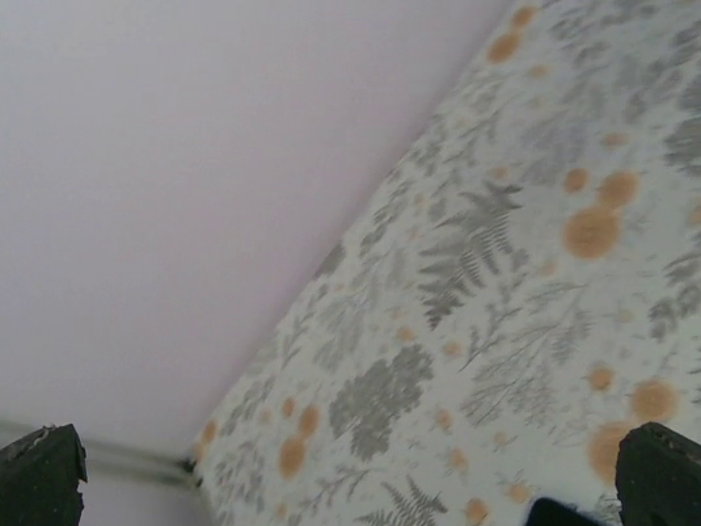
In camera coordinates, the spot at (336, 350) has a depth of 24.0 in.
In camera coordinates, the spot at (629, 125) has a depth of 18.8 in.
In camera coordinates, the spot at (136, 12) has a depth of 18.7 in.
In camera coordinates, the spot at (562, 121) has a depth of 20.7 in.
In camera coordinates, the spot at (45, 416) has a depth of 24.4 in.
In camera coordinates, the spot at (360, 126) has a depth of 24.9 in.
